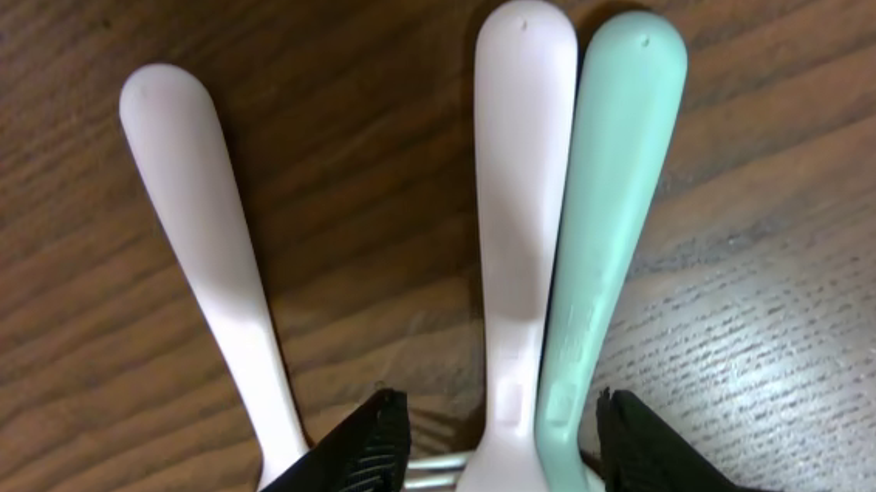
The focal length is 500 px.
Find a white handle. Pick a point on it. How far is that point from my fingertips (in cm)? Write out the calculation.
Where the fingertips would meet: at (491, 416), depth ≈ 9.5 cm
White handle: at (526, 42), depth ≈ 10.4 cm
Ahead = object depth - fingertip depth = 10.4 - 9.5 = 0.9 cm
Right of the fingertips ≈ 0.7 cm
Down from the fingertips ≈ -7.4 cm
Distance = sqrt(ahead^2 + right^2 + down^2) = sqrt(0.9^2 + 0.7^2 + (-7.4)^2) = 7.5 cm
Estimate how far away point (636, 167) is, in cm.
11.2
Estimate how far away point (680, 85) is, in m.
0.109
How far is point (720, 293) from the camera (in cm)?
12.5
